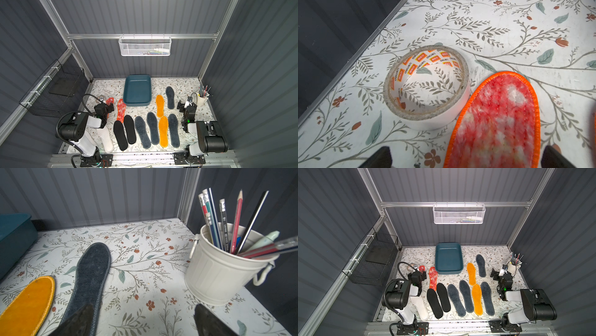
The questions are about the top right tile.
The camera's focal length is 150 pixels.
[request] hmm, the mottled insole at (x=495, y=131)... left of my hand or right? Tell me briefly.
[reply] Easy: right.
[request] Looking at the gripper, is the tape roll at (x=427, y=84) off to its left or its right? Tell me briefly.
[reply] I'd say left.
